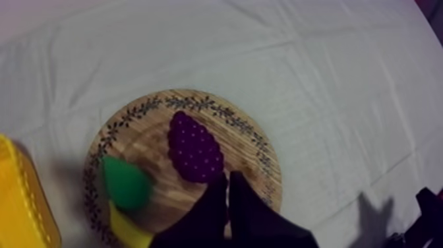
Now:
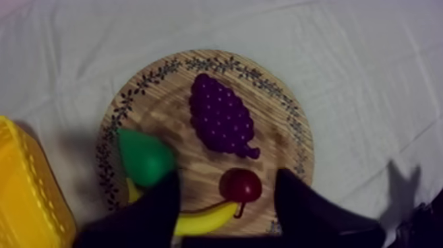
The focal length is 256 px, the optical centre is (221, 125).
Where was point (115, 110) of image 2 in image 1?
[101, 139]
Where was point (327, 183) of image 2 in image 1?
[295, 213]
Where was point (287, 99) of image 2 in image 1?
[257, 136]
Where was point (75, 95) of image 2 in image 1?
[67, 122]
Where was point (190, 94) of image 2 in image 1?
[168, 129]
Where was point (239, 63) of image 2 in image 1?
[214, 102]
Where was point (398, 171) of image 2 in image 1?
[369, 203]
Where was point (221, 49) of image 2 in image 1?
[198, 89]
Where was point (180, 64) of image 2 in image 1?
[160, 102]
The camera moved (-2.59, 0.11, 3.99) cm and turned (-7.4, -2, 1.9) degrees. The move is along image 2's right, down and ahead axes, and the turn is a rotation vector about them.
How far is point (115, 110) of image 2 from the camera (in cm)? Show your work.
Match in image 1: (101, 139)
Lens distortion: too large to triangulate
Depth: about 34.5 cm
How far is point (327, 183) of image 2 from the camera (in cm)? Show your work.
Match in image 1: (295, 213)
Lens distortion: too large to triangulate
Depth: about 39.1 cm
